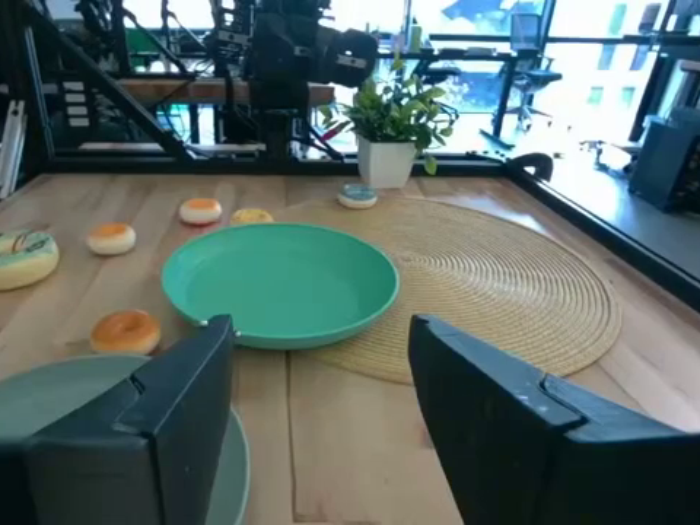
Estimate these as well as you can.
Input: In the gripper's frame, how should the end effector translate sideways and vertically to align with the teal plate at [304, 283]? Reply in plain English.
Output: The alignment correction needed for the teal plate at [304, 283] in the gripper's frame is 0.4 cm right and 11.1 cm down.
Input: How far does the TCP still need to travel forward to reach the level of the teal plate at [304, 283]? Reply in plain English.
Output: About 29.7 cm, forward only.
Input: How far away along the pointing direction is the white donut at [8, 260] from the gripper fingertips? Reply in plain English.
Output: Looks like 29.4 cm.
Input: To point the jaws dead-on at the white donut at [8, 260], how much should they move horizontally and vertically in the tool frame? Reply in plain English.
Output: The gripper should go 25.6 cm left and 8.8 cm down.
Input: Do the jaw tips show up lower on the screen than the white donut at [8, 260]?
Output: Yes.
